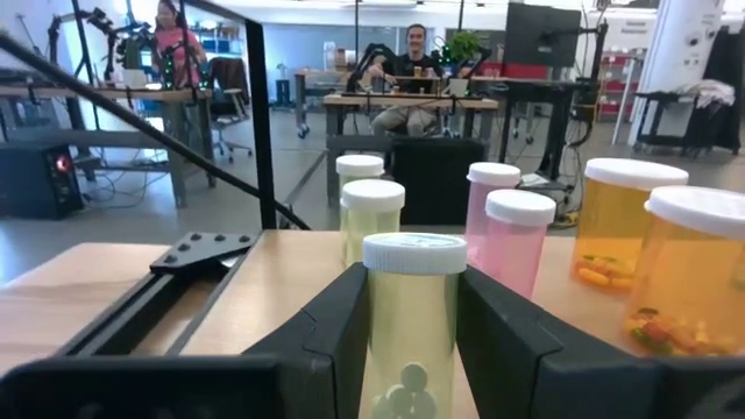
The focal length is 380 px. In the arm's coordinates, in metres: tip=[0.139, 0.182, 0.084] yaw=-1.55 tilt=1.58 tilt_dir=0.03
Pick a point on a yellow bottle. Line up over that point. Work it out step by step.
Yellow bottle: at (412, 320)
Going straight down, the gripper lands at: (410, 279)
Gap right in the picture ≈ 0.000 m
Gap up in the picture ≈ -0.016 m
Picture right, in the arm's axes = (cos(yaw), sin(yaw)) = (cos(-1.55), sin(-1.55)) = (0.021, -1.000)
Picture up, in the arm's axes = (-sin(yaw), cos(yaw)) = (1.000, 0.021)
Move = gap right · picture right + gap up · picture up = 0.000 · (0.021, -1.000) + (-0.016) · (1.000, 0.021) = (-0.016, 0.000) m
New position = tip + move = (0.139, 0.182) + (-0.016, 0.000) = (0.123, 0.182) m
Length of the move = √((-0.016)² + 0.000²) = 0.016 m
Lined up before the move (within 0.02 m)? 0.016 < 0.02, so yes
